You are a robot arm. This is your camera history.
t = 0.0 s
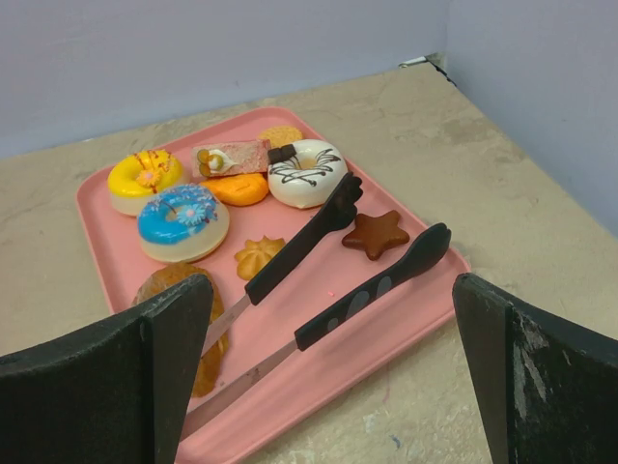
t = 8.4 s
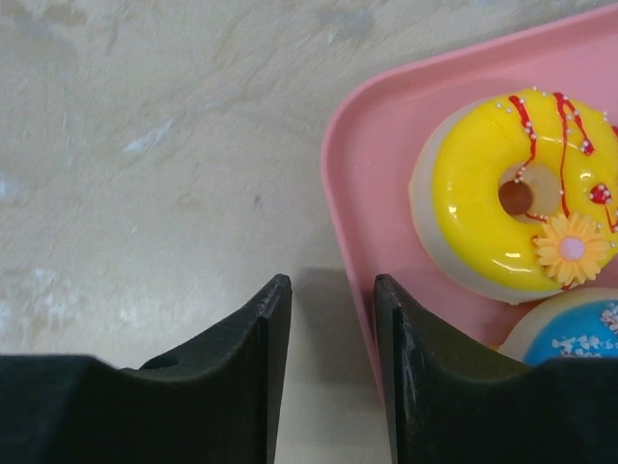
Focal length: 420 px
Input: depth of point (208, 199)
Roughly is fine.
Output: 167 millimetres
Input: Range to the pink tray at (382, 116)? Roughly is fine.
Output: 159 millimetres
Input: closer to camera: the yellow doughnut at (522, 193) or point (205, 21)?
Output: The yellow doughnut at (522, 193)
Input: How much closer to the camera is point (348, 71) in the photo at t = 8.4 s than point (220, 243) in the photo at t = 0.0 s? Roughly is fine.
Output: 162 millimetres
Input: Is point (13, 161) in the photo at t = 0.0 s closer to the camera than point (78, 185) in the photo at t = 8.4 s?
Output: No
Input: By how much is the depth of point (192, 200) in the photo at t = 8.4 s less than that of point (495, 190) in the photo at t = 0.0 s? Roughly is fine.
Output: 175 millimetres
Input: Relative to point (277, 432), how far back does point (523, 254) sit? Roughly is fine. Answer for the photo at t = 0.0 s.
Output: 70 millimetres
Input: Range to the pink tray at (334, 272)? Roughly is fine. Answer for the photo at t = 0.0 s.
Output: 302 millimetres
